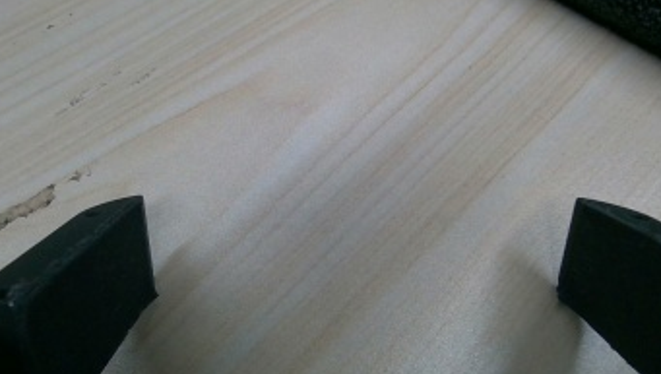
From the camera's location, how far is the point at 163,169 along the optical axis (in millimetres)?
110

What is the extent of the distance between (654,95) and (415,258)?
9.0 cm

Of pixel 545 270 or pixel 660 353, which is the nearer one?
pixel 660 353

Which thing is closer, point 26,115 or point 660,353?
point 660,353

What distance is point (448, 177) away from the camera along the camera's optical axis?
112 mm

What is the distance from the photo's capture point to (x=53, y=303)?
0.191ft

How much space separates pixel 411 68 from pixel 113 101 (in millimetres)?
89

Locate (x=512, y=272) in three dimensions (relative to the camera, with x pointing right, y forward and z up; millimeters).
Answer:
(43, 101, -20)

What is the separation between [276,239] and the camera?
0.337ft

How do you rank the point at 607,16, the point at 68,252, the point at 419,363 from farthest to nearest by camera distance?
the point at 607,16
the point at 419,363
the point at 68,252

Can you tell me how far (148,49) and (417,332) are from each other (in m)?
0.11

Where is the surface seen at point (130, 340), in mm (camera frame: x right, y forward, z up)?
(-44, 91, -34)

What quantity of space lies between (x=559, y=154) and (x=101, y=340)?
4.58 inches

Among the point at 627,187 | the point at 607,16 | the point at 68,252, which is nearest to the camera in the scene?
the point at 68,252

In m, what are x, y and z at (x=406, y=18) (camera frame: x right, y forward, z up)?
(0.025, 0.138, 0.055)

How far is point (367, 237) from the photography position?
4.09 inches

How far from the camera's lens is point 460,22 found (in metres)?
0.14

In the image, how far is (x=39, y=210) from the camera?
0.342 feet

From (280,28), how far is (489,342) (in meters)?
0.11

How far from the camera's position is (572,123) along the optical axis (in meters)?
0.12

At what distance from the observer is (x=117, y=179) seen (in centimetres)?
10.9

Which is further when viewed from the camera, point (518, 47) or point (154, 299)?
point (518, 47)
